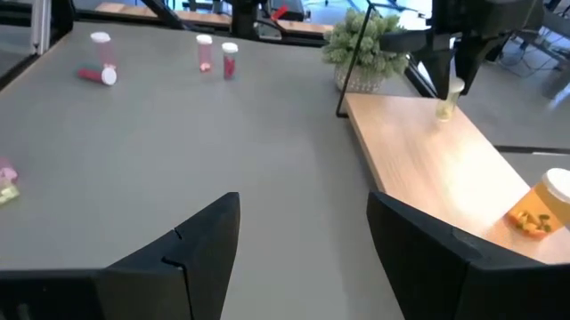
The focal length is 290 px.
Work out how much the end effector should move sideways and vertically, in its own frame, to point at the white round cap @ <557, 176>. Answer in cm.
right 25.1, down 5.5
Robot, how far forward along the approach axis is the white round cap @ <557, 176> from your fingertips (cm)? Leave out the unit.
15.5
